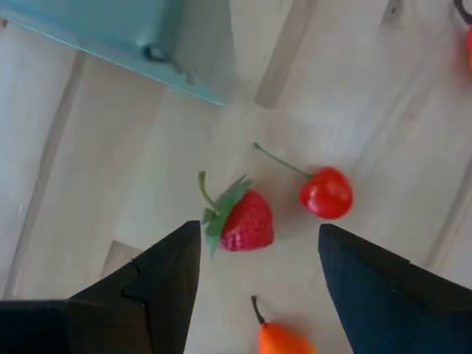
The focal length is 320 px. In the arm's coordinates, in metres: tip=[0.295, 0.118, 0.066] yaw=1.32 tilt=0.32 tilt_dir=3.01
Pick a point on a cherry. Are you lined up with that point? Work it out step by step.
Cherry: at (325, 193)
Spot straight below the gripper: (257, 219)
Error right in the picture ≈ 0.032 m
Error up in the picture ≈ 0.011 m
Picture right, in the arm's axes = (cos(yaw), sin(yaw)) = (cos(1.32), sin(1.32)) = (0.248, 0.969)
Picture up, in the arm's axes = (-sin(yaw), cos(yaw)) = (-0.969, 0.248)
Move = error right × picture right + error up × picture up = 0.032 × (0.248, 0.969) + 0.011 × (-0.969, 0.248) = (-0.003, 0.034) m
New position = tip + move = (0.295, 0.118) + (-0.003, 0.034) = (0.292, 0.152) m
Length of the move = √((-0.003)² + 0.034²) = 0.034 m
Lined up (within 0.02 m)? 0.034 ≥ 0.02, so no
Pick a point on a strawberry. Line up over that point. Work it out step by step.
Strawberry: at (244, 220)
Spot straight below the gripper: (257, 219)
Error right in the picture ≈ -0.006 m
Error up in the picture ≈ -0.001 m
Picture right, in the arm's axes = (cos(yaw), sin(yaw)) = (cos(1.32), sin(1.32)) = (0.248, 0.969)
Picture up, in the arm's axes = (-sin(yaw), cos(yaw)) = (-0.969, 0.248)
Move = error right × picture right + error up × picture up = -0.006 × (0.248, 0.969) + (-0.001) × (-0.969, 0.248) = (-0.001, -0.006) m
New position = tip + move = (0.295, 0.118) + (-0.001, -0.006) = (0.294, 0.112) m
Length of the move = √((-0.001)² + (-0.006)²) = 0.006 m
Lined up to begin with (within 0.02 m)? 0.006 < 0.02, so yes
